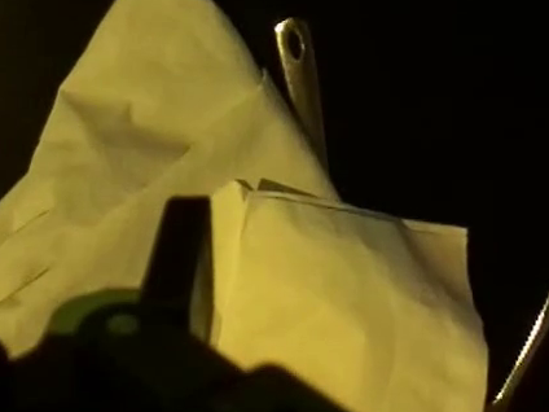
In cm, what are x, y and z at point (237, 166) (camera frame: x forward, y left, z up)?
(52.9, 2.1, 2.2)

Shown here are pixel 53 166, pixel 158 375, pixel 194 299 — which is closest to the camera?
pixel 158 375

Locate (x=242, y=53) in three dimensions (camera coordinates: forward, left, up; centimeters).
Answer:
(52.3, 1.8, 8.5)

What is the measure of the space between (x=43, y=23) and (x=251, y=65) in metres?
0.12

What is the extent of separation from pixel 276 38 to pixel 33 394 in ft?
1.43

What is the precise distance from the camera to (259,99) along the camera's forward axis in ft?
1.72

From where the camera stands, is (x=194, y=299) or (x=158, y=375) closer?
(x=158, y=375)

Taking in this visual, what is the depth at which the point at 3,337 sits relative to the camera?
20.63 inches

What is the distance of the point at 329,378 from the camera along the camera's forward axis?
0.55 m

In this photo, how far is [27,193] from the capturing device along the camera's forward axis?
0.52 m

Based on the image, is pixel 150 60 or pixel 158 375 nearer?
pixel 158 375

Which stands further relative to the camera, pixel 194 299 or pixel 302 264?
pixel 302 264

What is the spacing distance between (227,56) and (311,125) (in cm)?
6.8

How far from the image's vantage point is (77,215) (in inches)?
20.20

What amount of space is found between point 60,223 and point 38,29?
10.5 cm

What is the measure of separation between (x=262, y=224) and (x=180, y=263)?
39.2cm

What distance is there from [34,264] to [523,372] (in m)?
0.33

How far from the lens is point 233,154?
20.77 inches

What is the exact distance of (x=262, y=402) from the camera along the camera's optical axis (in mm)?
96

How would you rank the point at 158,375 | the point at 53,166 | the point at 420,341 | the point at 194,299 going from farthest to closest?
the point at 420,341 → the point at 53,166 → the point at 194,299 → the point at 158,375

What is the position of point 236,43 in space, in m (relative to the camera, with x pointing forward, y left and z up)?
(0.520, 0.021, 0.090)

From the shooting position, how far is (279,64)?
54.1 cm

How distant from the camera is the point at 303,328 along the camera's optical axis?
54.7 cm
